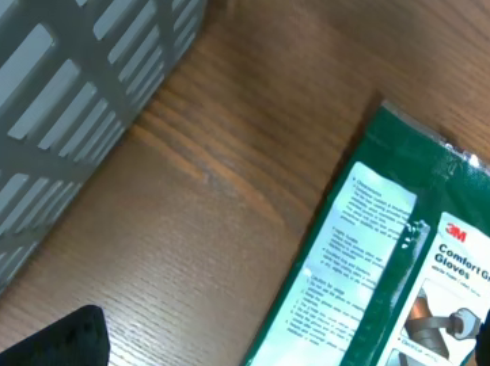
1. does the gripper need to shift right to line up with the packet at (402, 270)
Yes
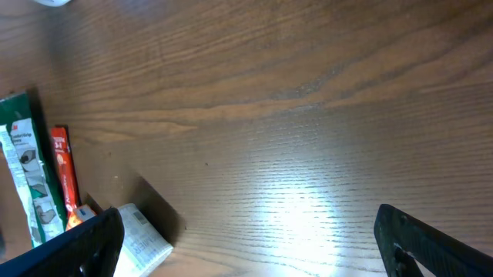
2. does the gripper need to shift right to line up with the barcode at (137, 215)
No
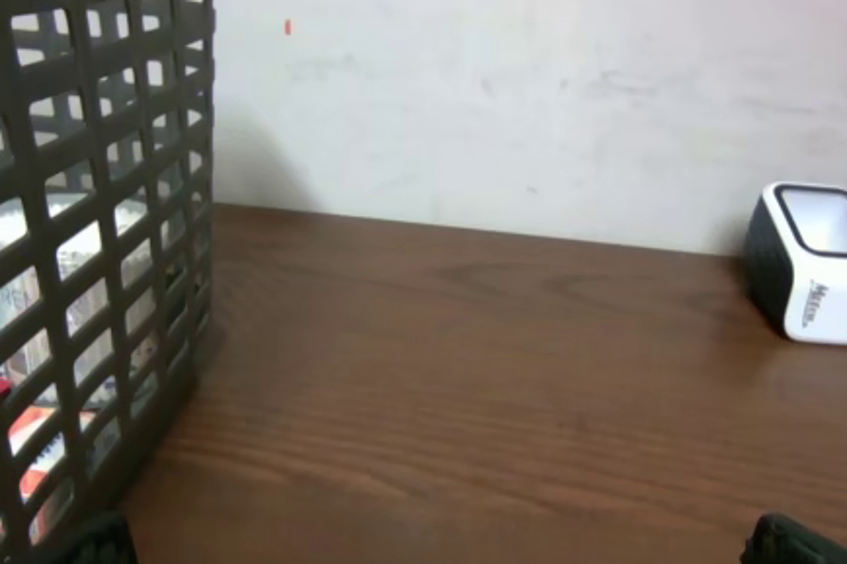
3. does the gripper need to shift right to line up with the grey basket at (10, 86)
No
